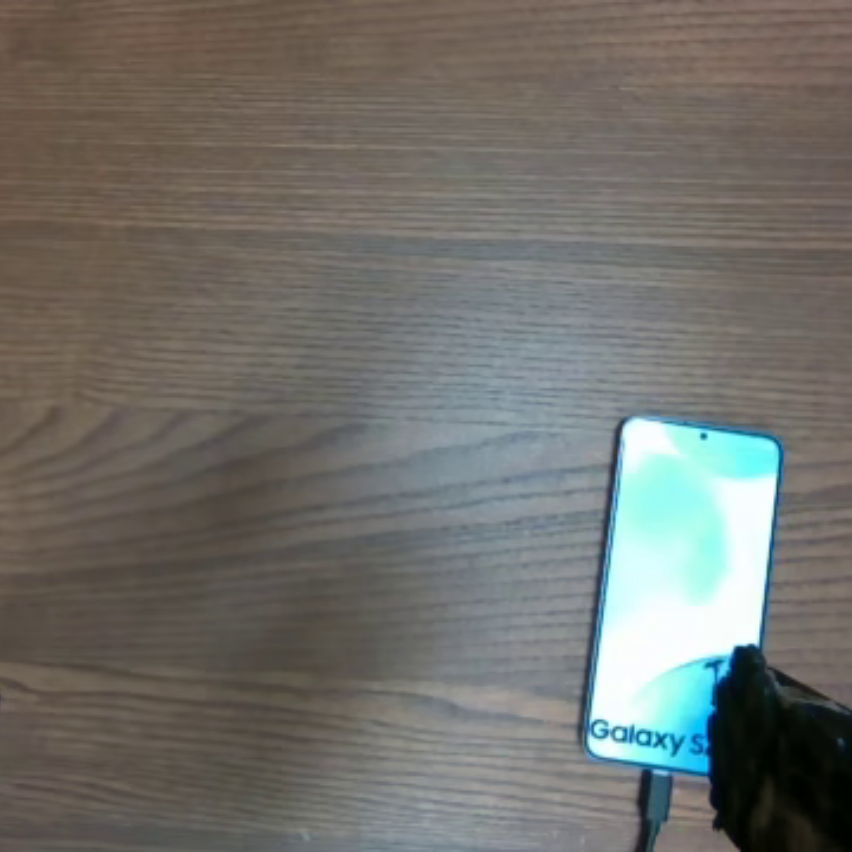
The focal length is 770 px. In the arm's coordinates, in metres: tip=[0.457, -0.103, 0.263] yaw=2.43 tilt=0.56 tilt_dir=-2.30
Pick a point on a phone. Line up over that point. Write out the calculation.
Phone: at (692, 521)
Where the gripper would land: (350, 555)
Offset right in the image ≈ 0.157 m
Offset up in the image ≈ 0.017 m
Image right, in the arm's axes = (cos(yaw), sin(yaw)) = (cos(2.43), sin(2.43)) = (-0.757, 0.653)
Image up, in the arm's axes = (-sin(yaw), cos(yaw)) = (-0.653, -0.757)
Move = offset right × image right + offset up × image up = 0.157 × (-0.757, 0.653) + 0.017 × (-0.653, -0.757) = (-0.130, 0.090) m
Goal = tip + move = (0.457, -0.103) + (-0.130, 0.090) = (0.327, -0.013) m
Length of the move = √((-0.130)² + 0.090²) = 0.158 m
Lined up before the move (within 0.02 m)? 0.158 ≥ 0.02, so no
